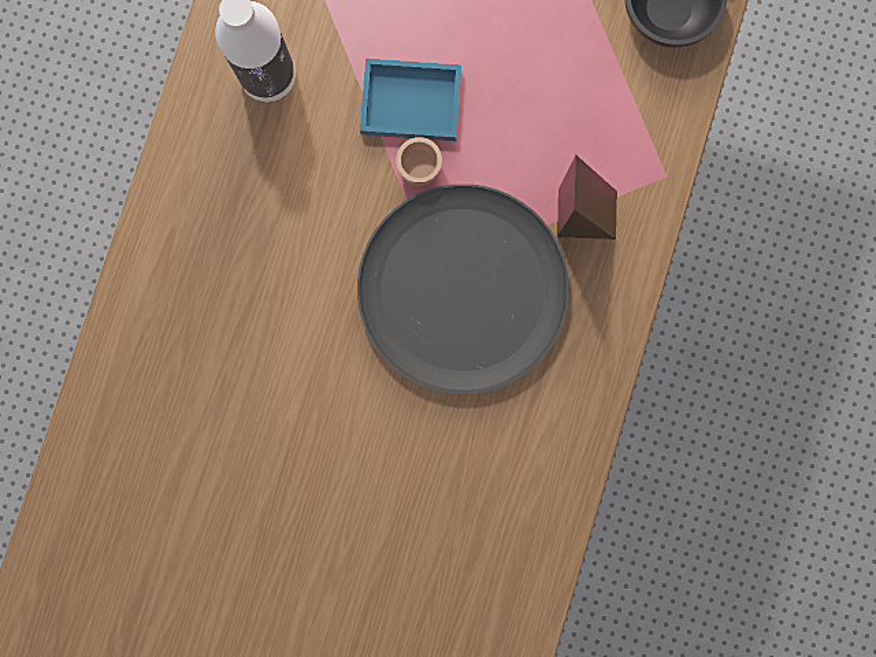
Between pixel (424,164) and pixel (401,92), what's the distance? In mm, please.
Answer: approx. 83 millimeters
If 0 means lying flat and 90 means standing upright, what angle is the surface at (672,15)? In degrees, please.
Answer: approx. 0°
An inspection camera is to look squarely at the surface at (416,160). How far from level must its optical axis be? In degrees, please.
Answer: approx. 89°
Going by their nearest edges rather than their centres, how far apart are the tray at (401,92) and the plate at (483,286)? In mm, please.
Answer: approx. 49 millimeters
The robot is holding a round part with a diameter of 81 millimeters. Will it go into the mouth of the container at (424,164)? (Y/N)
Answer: N
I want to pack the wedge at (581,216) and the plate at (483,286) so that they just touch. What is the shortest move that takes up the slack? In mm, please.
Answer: approx. 5 millimeters
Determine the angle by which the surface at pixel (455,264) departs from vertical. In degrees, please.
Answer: approx. 90°
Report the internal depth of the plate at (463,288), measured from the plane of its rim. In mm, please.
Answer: approx. 12 millimeters
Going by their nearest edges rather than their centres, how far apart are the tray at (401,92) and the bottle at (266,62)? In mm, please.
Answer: approx. 74 millimeters
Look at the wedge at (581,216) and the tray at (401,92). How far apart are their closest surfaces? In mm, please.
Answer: approx. 118 millimeters
